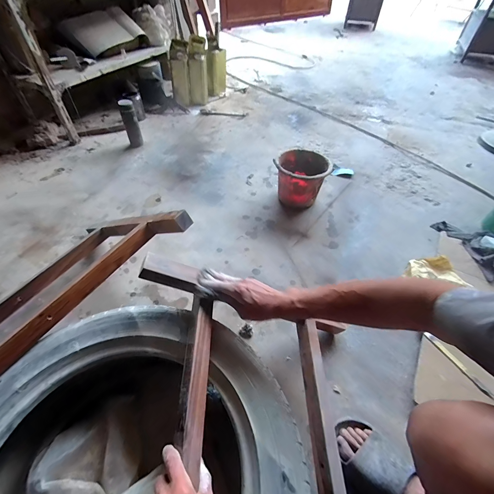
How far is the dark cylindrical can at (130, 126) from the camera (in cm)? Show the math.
Endpoints: (123, 98), (138, 147)
True span ≈ 25.4 cm
Span in the image = √((138 − 123)² + (147 − 98)²) = 51 px
Focal length ≈ 270 px
Depth = focal length × true span / span in the image = 270 × 25.4 / 51 = 134.5 cm
